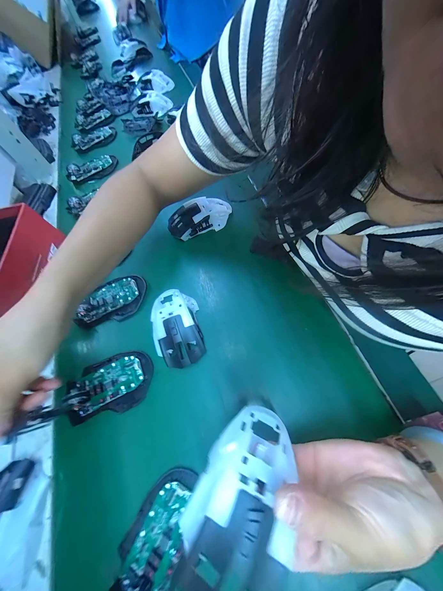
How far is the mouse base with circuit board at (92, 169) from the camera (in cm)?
47.3
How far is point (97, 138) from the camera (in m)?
0.513
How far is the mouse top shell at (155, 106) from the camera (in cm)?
53.5
